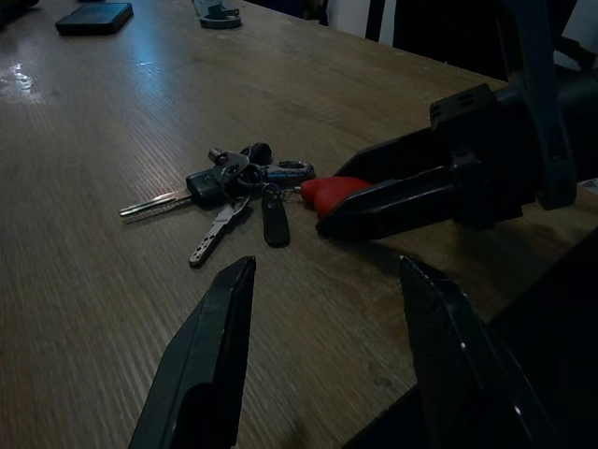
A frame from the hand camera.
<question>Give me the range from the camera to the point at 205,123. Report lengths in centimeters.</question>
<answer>31.8</answer>
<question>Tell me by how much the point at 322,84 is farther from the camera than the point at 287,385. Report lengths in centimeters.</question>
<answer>26.1</answer>
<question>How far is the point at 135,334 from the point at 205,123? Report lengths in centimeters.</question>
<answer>20.7</answer>
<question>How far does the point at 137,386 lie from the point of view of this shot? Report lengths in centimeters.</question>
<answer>14.1</answer>
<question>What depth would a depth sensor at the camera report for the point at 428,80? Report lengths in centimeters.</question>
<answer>42.6</answer>
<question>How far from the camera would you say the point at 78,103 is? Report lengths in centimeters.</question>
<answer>34.6</answer>
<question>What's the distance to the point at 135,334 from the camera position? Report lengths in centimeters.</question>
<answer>15.9</answer>
